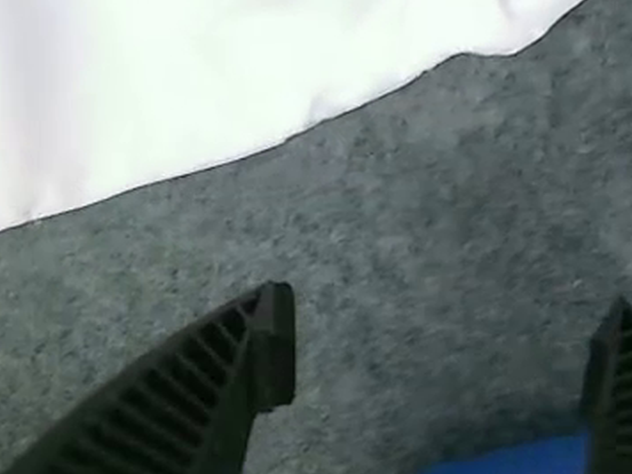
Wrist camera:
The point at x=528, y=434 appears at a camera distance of 0.31m.
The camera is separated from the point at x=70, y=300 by 0.25m.
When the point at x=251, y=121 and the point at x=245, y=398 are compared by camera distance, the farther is the point at x=251, y=121.
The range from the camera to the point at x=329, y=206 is 0.26m.
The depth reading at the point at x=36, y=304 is 0.25m.
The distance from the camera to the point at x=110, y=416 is 0.10m.
